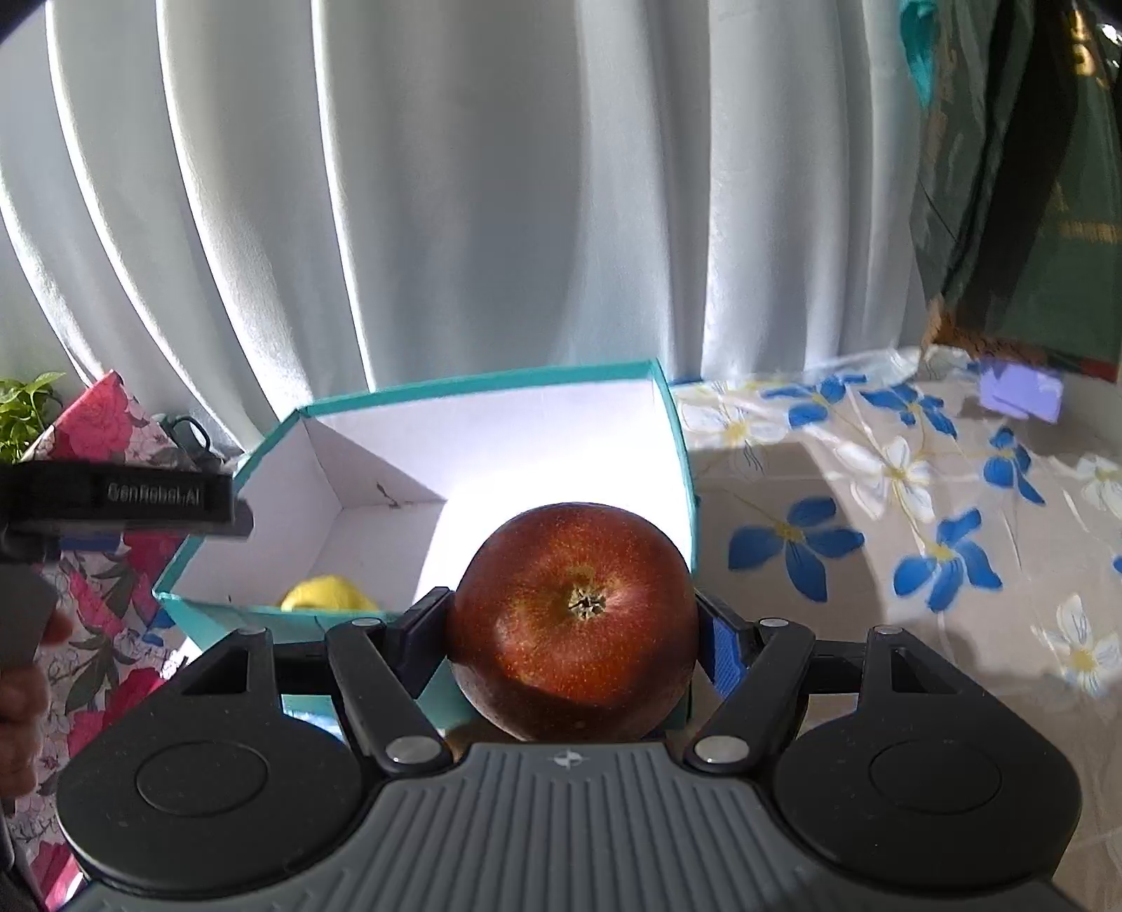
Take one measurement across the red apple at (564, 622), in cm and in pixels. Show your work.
Physical span ~ 5.8 cm
Edge pixels: (447, 622), (698, 622)
Span in pixels = 698 - 447 = 251 px
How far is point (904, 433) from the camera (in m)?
0.411
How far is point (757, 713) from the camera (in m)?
0.063
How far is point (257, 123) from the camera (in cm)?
32.9
